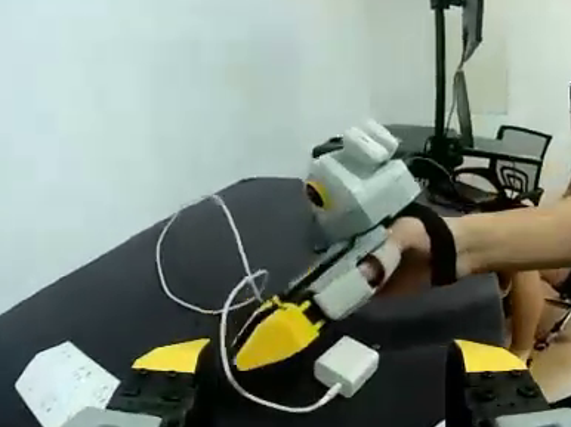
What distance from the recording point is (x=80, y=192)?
0.50 m

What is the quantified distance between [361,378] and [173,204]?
2.039 ft

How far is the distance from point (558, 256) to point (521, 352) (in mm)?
962

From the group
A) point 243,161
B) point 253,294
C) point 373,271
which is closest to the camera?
point 373,271

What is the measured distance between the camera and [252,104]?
970 millimetres

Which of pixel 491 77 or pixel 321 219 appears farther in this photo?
pixel 491 77

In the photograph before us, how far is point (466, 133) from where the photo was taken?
2.577ft

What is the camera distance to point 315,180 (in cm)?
23.0

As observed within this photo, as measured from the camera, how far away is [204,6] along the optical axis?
0.69m

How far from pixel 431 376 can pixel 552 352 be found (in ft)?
4.24

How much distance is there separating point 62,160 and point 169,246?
0.878ft

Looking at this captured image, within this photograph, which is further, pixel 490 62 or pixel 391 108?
pixel 391 108

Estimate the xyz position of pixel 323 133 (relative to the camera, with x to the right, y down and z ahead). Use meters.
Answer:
(0.181, -0.394, 1.507)

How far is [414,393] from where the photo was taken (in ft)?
0.78

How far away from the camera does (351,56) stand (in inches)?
68.25

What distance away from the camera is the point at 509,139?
61.43 inches

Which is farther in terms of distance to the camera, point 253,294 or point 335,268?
point 253,294

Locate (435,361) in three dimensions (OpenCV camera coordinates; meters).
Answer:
(0.150, 0.155, 0.271)

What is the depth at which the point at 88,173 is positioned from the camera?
514 millimetres

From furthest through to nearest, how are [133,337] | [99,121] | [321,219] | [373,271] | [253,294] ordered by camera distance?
1. [99,121]
2. [253,294]
3. [133,337]
4. [321,219]
5. [373,271]

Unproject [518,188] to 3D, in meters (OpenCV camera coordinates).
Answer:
(1.399, -0.149, 1.515)

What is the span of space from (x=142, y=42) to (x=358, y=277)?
660 millimetres

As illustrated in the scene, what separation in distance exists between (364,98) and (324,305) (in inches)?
84.11
